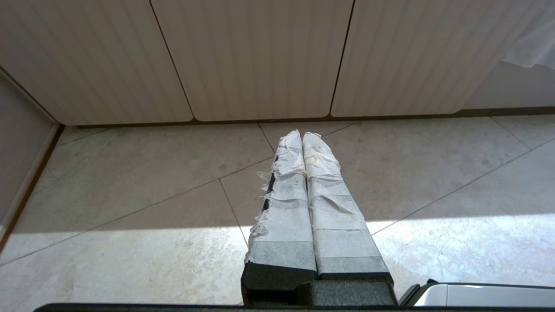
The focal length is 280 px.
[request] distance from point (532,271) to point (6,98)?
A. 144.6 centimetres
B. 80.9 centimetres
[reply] A.
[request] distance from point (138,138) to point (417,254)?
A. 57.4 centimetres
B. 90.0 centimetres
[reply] B.
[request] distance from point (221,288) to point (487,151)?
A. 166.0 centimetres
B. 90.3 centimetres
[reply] B.
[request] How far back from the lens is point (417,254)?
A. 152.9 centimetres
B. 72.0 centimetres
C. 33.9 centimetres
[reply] B.
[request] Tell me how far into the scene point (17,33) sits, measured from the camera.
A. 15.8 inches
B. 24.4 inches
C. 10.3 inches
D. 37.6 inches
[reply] B.
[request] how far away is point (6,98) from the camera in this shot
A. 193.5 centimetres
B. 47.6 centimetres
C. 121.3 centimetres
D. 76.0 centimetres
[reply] D.
